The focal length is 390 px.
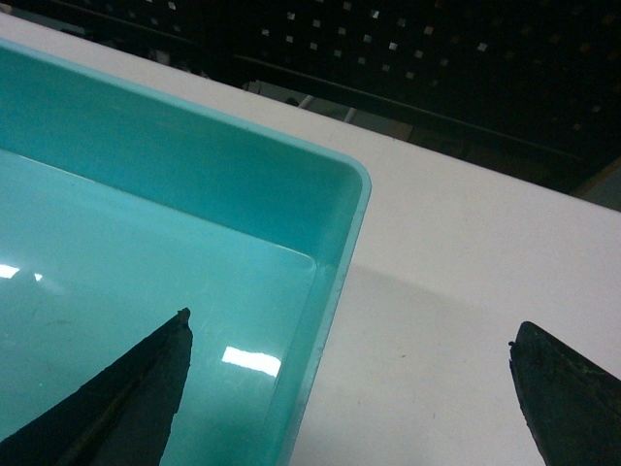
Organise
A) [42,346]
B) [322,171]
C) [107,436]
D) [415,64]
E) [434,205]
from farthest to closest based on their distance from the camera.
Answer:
1. [415,64]
2. [434,205]
3. [42,346]
4. [322,171]
5. [107,436]

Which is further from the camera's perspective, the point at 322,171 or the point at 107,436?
the point at 322,171

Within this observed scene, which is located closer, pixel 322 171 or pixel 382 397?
pixel 322 171

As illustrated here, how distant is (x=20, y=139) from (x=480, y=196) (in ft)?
1.037

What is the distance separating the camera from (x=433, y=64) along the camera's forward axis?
545 millimetres

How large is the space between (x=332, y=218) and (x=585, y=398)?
0.462 feet

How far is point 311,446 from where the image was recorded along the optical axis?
0.691 ft

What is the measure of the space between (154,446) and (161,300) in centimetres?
16.2

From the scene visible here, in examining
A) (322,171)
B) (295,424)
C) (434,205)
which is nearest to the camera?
(295,424)

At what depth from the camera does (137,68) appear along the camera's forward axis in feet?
1.006

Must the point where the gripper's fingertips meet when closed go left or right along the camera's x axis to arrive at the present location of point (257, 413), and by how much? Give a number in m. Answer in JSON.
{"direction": "left", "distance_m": 0.041}

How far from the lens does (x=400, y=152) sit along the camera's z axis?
0.306 metres

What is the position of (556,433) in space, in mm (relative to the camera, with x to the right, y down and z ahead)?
(52, 42, 84)

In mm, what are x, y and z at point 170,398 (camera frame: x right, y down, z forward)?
(-33, 36, 89)

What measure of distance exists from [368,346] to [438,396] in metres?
0.050

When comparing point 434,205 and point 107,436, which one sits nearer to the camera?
point 107,436

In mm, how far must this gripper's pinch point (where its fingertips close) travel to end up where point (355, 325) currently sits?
145

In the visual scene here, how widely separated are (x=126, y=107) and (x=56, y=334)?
0.138 meters

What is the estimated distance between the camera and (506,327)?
0.837ft

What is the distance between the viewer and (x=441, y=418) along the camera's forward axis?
22.5 cm

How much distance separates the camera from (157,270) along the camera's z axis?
241mm

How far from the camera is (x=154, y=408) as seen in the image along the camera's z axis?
0.268 feet

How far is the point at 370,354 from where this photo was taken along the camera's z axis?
23.6 centimetres

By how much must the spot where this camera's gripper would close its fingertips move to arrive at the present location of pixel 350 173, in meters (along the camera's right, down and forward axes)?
(0.006, -0.052, 0.065)

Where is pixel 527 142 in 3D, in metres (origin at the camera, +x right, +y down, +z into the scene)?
(0.343, -0.161, 0.626)

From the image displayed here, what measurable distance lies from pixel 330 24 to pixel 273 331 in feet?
1.551

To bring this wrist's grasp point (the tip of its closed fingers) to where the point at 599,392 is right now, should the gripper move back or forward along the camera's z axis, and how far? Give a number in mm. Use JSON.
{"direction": "back", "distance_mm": 29}
